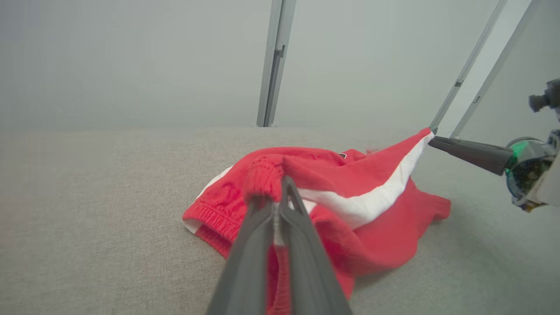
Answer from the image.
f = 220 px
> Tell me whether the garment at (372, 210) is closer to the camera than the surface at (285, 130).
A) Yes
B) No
A
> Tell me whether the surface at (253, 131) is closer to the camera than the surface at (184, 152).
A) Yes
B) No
B
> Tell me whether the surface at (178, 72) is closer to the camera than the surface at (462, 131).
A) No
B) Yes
B
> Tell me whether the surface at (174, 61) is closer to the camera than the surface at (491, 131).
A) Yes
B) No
A
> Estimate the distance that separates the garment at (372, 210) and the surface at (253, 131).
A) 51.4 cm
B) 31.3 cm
B
